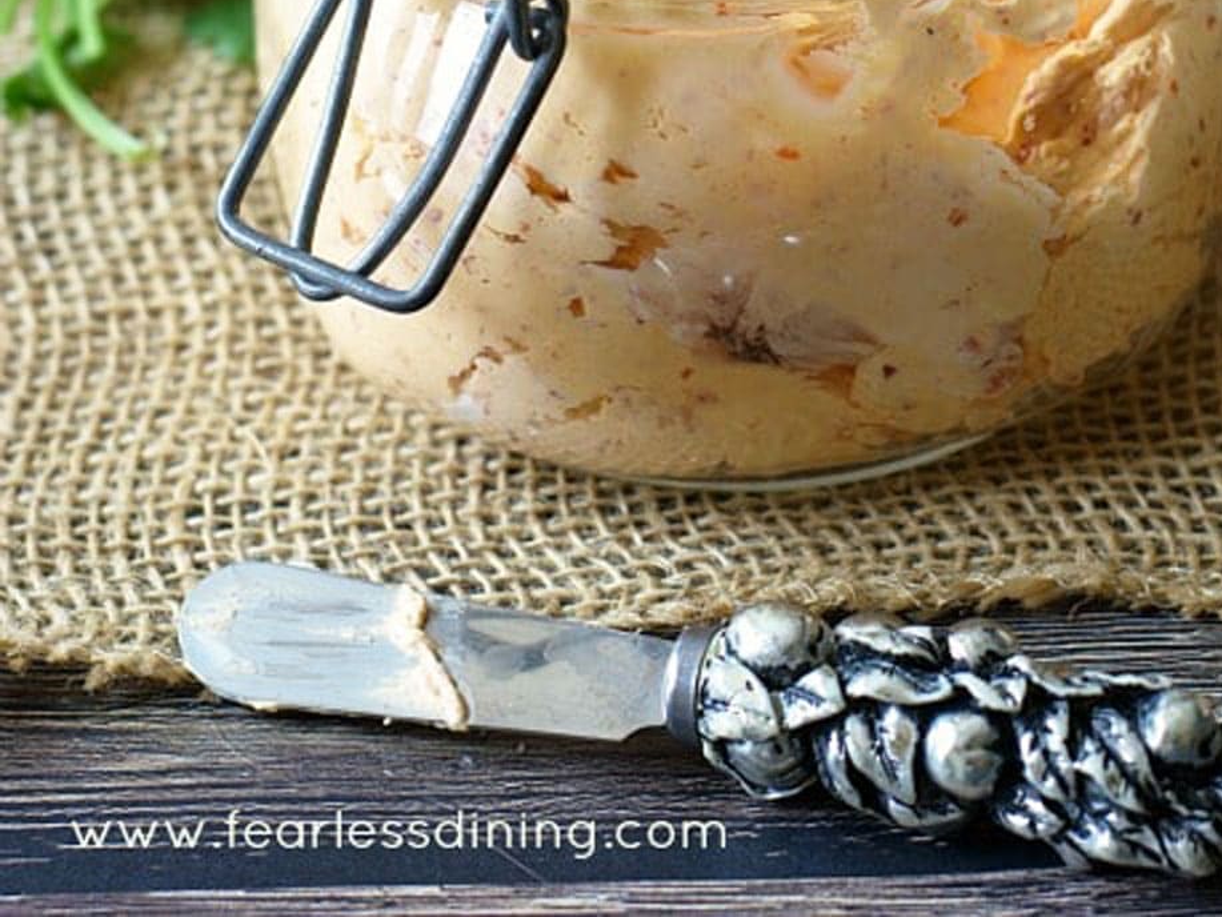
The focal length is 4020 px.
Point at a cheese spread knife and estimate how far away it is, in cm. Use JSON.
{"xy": [769, 709], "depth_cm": 42.7}
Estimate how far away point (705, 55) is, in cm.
44.1
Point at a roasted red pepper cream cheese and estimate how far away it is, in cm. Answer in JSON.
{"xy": [776, 136], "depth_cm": 44.0}
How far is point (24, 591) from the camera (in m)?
0.460
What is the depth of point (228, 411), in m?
0.490
